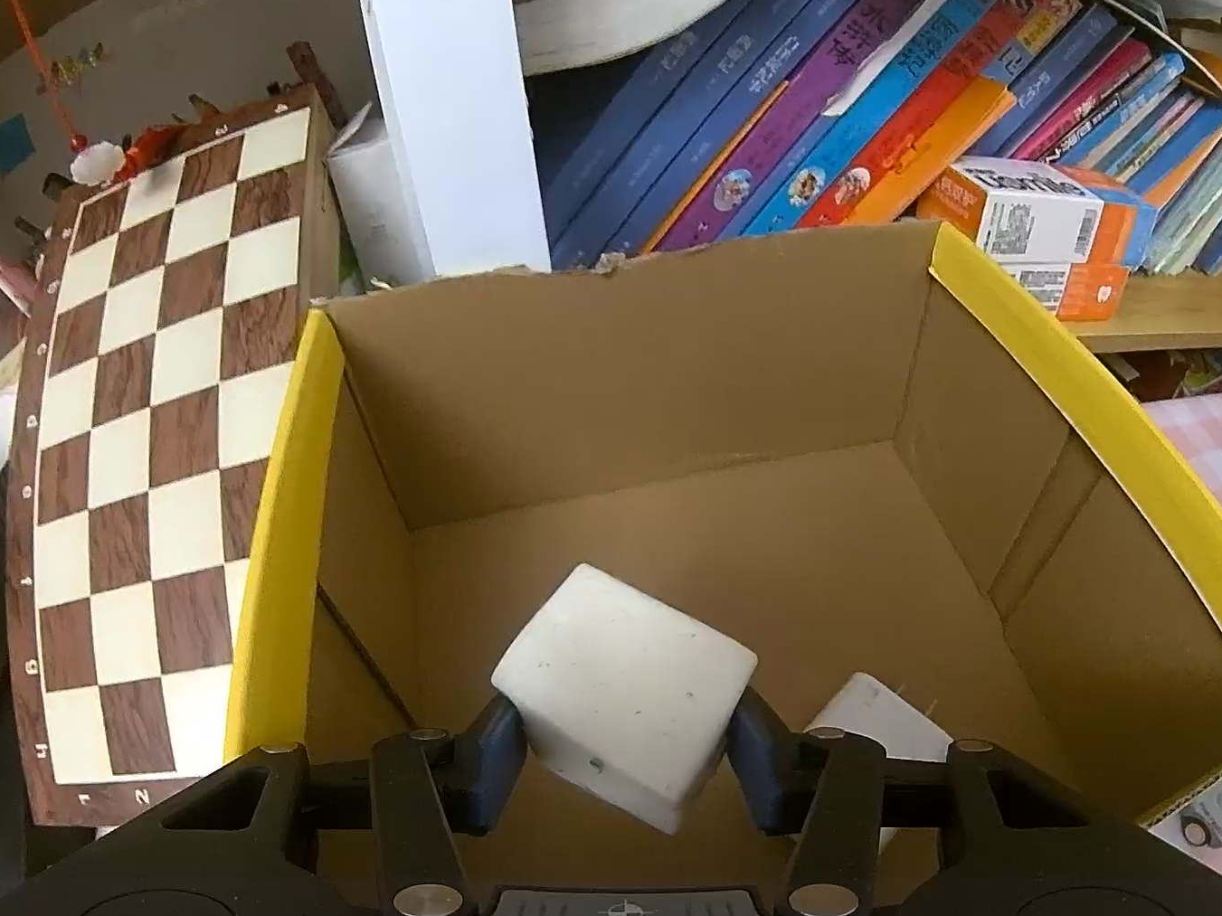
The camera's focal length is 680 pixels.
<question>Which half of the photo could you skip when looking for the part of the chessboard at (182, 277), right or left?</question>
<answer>Right</answer>
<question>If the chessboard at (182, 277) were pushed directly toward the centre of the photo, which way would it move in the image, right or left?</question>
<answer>Right</answer>
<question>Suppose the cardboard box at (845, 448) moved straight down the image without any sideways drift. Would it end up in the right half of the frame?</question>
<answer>Yes</answer>
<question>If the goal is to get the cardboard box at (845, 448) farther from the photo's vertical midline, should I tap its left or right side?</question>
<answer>Left</answer>
